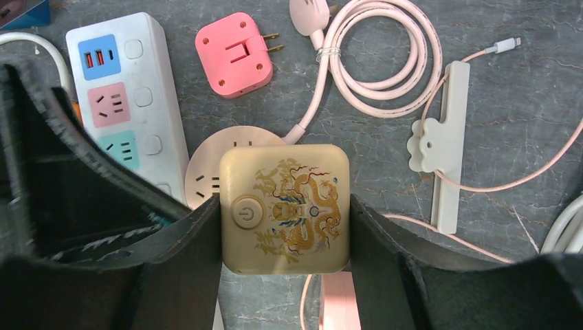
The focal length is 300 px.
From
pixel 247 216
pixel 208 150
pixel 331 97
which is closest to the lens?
pixel 247 216

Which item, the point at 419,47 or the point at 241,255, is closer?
the point at 241,255

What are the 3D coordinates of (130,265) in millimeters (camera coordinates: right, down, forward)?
(-33, 21, 62)

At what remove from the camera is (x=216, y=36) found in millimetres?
259

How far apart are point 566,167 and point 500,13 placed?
0.146 metres

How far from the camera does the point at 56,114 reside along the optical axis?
112 mm

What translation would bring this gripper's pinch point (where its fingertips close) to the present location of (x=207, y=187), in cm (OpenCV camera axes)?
(-6.7, 0.1, 9.8)

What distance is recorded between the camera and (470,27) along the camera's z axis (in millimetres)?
261

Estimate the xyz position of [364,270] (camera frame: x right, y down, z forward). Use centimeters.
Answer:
(2.9, 4.0, 11.3)

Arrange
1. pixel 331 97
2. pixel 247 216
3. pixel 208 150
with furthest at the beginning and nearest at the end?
1. pixel 331 97
2. pixel 208 150
3. pixel 247 216

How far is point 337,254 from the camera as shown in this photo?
0.126 m

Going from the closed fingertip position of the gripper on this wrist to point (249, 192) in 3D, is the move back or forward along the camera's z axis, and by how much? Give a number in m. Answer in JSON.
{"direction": "back", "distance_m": 0.024}

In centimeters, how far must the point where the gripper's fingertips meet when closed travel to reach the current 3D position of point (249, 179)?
3.0

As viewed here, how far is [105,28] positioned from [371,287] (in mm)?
287

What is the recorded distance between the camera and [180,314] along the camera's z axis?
0.084 meters

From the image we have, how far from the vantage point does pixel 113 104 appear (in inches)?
9.92

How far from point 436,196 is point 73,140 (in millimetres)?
264

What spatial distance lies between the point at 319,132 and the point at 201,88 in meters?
0.118

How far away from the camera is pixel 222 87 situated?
0.260m

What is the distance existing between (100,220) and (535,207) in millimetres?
326

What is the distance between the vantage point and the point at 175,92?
10.99 inches

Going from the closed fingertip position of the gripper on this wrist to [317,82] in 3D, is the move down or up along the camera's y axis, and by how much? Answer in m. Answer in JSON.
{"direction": "up", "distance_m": 0.090}

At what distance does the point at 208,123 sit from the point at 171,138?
40 mm

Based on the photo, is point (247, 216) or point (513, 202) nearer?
point (247, 216)

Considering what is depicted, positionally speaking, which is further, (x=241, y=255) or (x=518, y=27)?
(x=518, y=27)

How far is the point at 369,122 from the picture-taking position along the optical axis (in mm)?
267

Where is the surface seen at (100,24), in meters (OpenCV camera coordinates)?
(-0.162, -0.121, 0.252)
